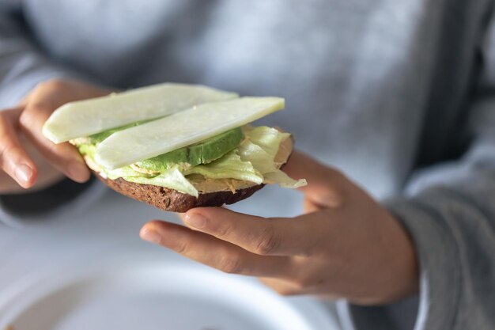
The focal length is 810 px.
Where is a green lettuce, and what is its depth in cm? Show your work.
Position in the image: (224, 167)
Edge pixels: (100, 173), (304, 180)
Size in the image = sqrt((304 - 100)^2 + (180 - 173)^2) = 204 px
Physical size: about 10.4 cm
Depth = focal length * physical size / size in the image = 810 * 10.4 / 204 = 41.3 cm
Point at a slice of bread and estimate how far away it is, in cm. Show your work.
Position in the image: (203, 186)
Edge pixels: (108, 186), (287, 161)
Size in the image = sqrt((287 - 108)^2 + (186 - 161)^2) = 181 px
Physical size: about 9.0 cm
Depth = focal length * physical size / size in the image = 810 * 9.0 / 181 = 40.3 cm
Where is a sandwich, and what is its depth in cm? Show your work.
Position in the image: (178, 145)
Edge pixels: (43, 130), (289, 154)
Size in the image = sqrt((289 - 43)^2 + (154 - 130)^2) = 247 px
Physical size: about 12.7 cm
Depth = focal length * physical size / size in the image = 810 * 12.7 / 247 = 41.6 cm
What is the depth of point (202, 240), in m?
0.413
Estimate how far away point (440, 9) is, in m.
0.593
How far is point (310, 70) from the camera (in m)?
0.602
